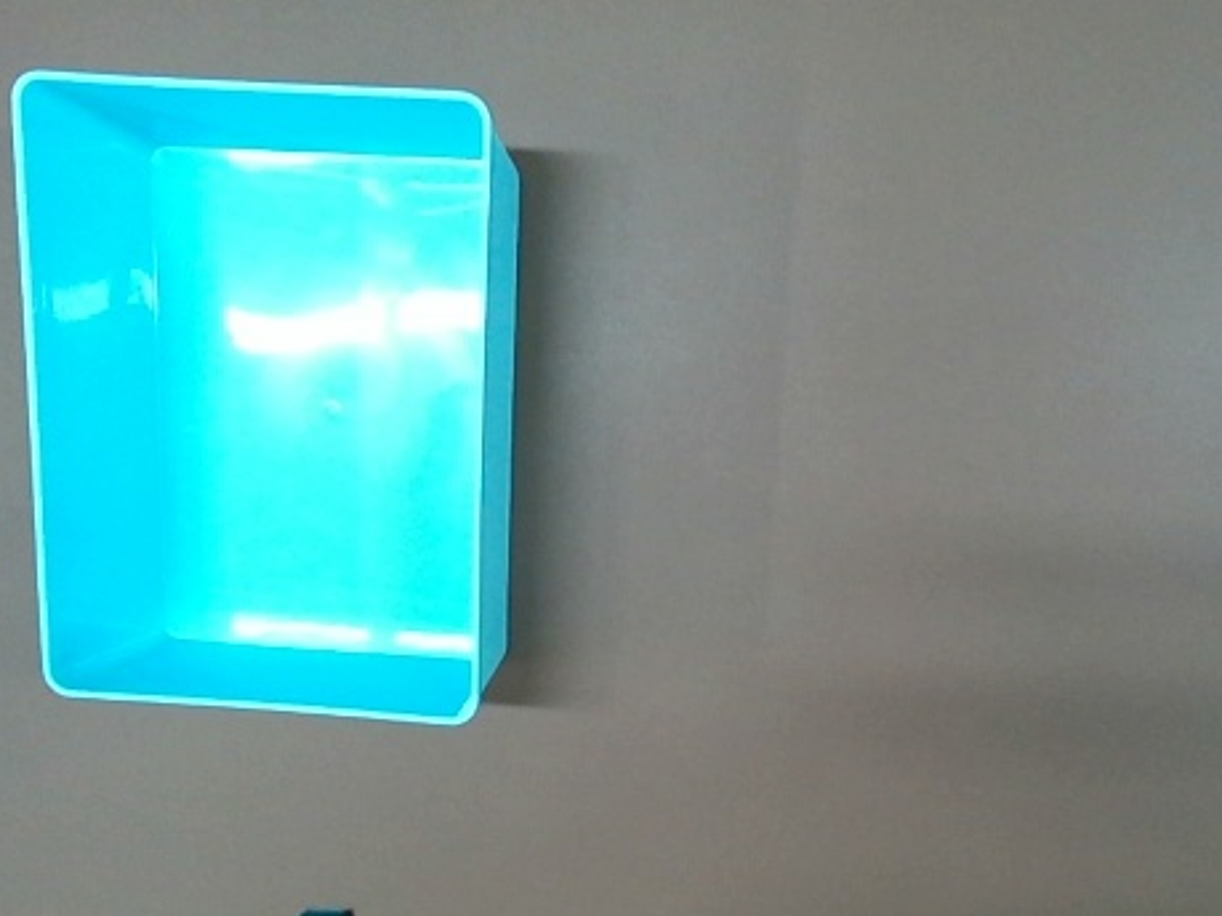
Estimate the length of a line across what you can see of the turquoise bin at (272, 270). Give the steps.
Physical size ≈ 32.6 cm
Edges: (249, 706), (267, 83)
Size in pixels = √((267 − 249)² + (706 − 83)²) = 623 px
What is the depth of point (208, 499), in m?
0.642
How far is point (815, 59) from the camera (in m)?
0.584
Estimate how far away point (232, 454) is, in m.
0.637
